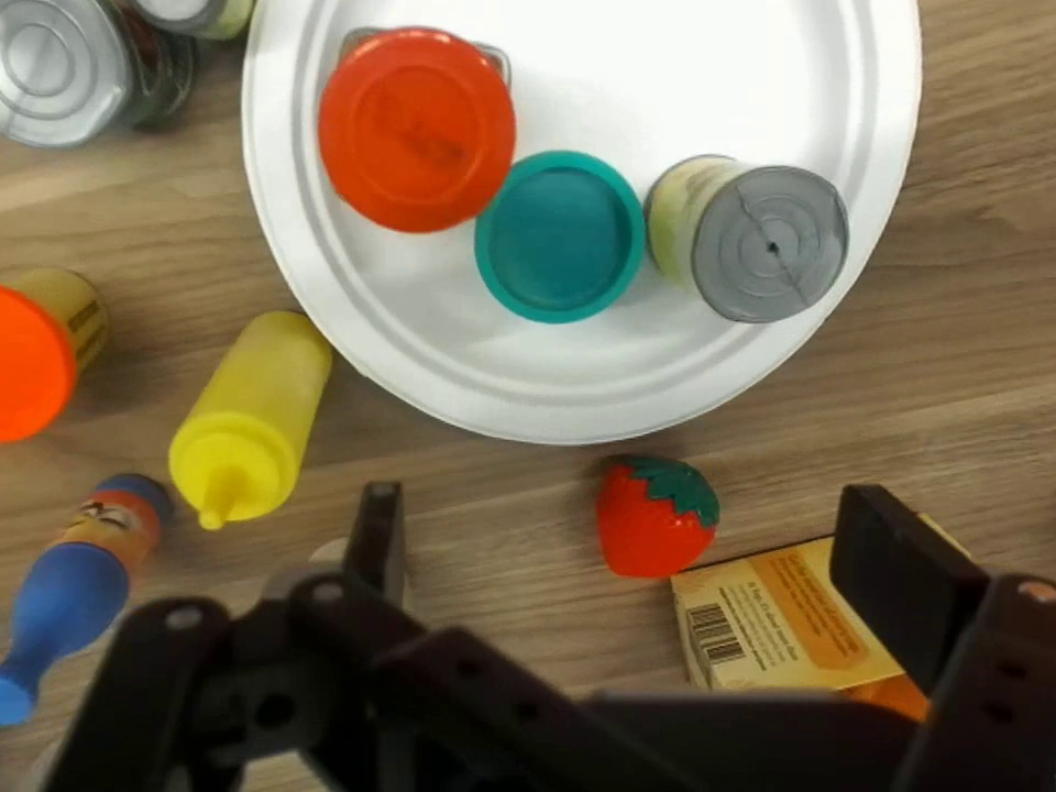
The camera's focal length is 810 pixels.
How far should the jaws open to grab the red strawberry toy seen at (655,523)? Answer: 45 millimetres.
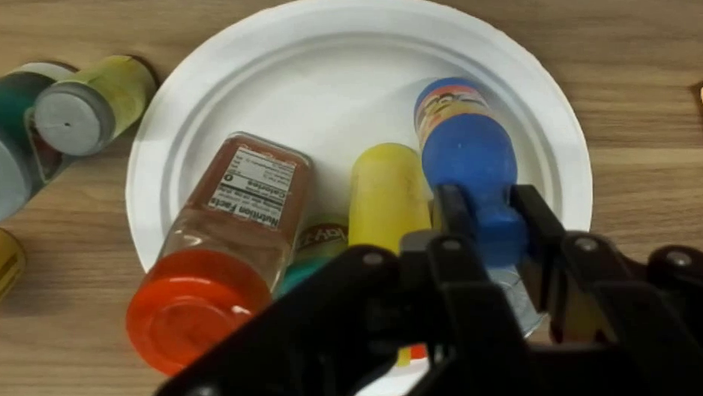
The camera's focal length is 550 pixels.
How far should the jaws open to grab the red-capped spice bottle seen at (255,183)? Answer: 41 millimetres.
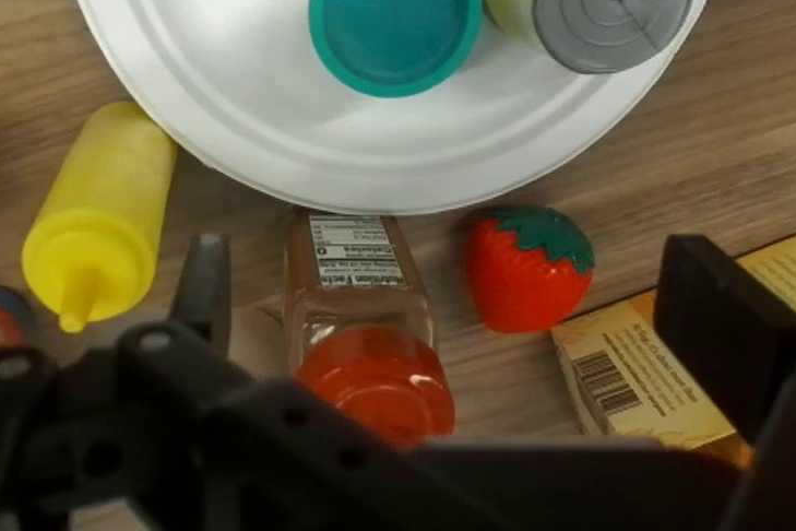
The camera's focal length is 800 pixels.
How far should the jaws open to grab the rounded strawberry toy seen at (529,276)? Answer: 45 millimetres.
